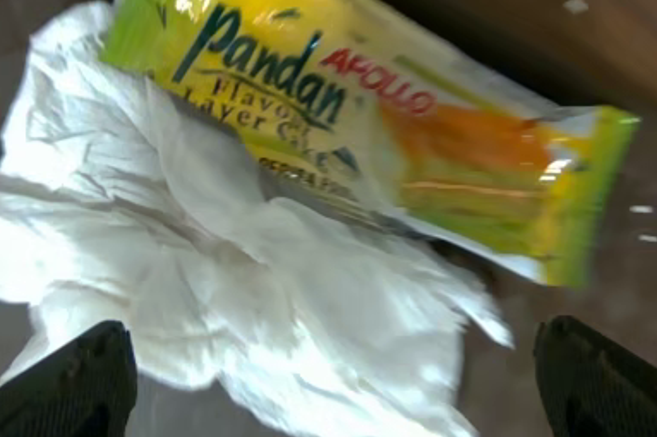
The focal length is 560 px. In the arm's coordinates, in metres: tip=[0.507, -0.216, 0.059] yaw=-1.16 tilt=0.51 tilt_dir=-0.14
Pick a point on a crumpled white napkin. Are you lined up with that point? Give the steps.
Crumpled white napkin: at (210, 278)
Spot straight below the gripper: (286, 297)
Error right in the picture ≈ -0.016 m
Error up in the picture ≈ 0.005 m
Picture right, in the arm's axes = (cos(yaw), sin(yaw)) = (cos(-1.16), sin(-1.16)) = (0.399, -0.917)
Picture up, in the arm's axes = (-sin(yaw), cos(yaw)) = (0.917, 0.399)
Move = error right * picture right + error up * picture up = -0.016 * (0.399, -0.917) + 0.005 * (0.917, 0.399) = (-0.002, 0.017) m
Goal = tip + move = (0.507, -0.216) + (-0.002, 0.017) = (0.505, -0.199) m
Length of the move = sqrt((-0.002)^2 + 0.017^2) = 0.017 m
Lined up (within 0.02 m)? 0.017 < 0.02, so yes
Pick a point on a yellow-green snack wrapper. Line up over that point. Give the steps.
Yellow-green snack wrapper: at (362, 100)
Spot straight below the gripper: (286, 297)
Error right in the picture ≈ 0.024 m
Error up in the picture ≈ 0.046 m
Picture right, in the arm's axes = (cos(yaw), sin(yaw)) = (cos(-1.16), sin(-1.16)) = (0.399, -0.917)
Picture up, in the arm's axes = (-sin(yaw), cos(yaw)) = (0.917, 0.399)
Move = error right * picture right + error up * picture up = 0.024 * (0.399, -0.917) + 0.046 * (0.917, 0.399) = (0.052, -0.004) m
Goal = tip + move = (0.507, -0.216) + (0.052, -0.004) = (0.559, -0.220) m
Length of the move = sqrt(0.052^2 + (-0.004)^2) = 0.052 m
Lined up already (within 0.02 m)? 0.052 >= 0.02, so no
